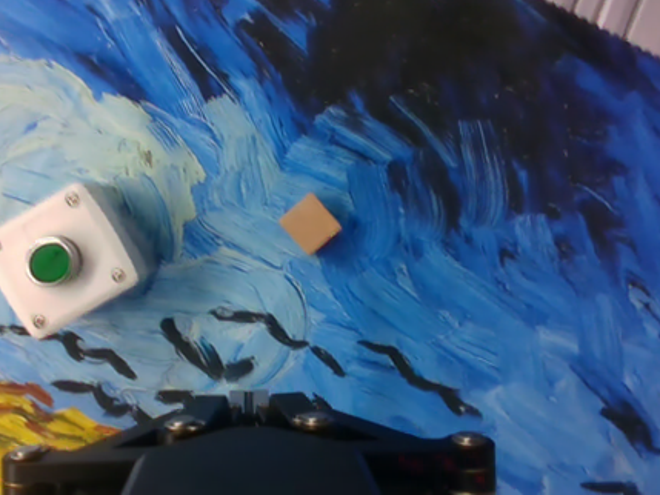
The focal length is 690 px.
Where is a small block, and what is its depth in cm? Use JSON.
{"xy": [310, 225], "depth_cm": 44.7}
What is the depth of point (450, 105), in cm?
47.2
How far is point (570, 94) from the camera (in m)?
0.471
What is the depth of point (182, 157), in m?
0.474
